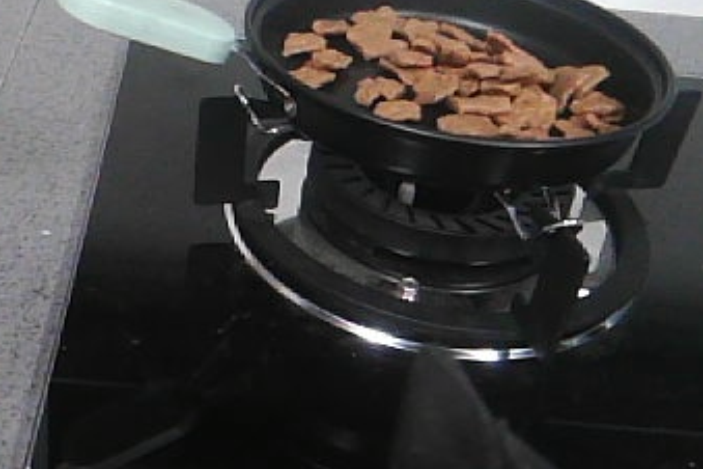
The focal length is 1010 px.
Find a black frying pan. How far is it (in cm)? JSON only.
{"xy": [554, 23], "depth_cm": 44.8}
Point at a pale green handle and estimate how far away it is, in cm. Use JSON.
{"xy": [125, 9], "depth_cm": 33.3}
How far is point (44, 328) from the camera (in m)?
0.381
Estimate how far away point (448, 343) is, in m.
0.375
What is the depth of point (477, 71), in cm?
40.3
